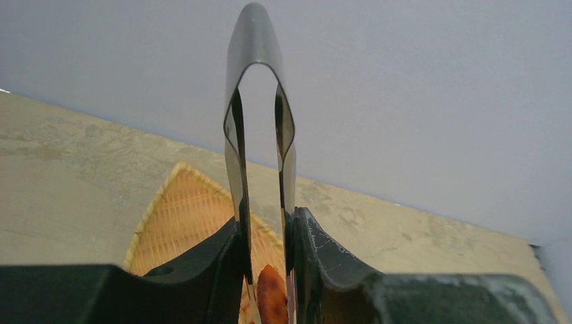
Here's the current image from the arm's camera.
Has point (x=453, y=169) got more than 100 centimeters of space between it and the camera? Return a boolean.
false
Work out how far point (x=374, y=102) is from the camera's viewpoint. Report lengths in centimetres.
40.6 centimeters or so.
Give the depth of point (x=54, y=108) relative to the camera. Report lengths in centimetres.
Estimated at 40.3 centimeters.
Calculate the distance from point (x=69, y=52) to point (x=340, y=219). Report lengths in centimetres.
Roughly 45.6 centimeters.
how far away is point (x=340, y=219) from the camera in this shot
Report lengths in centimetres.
Estimated at 50.6 centimeters.
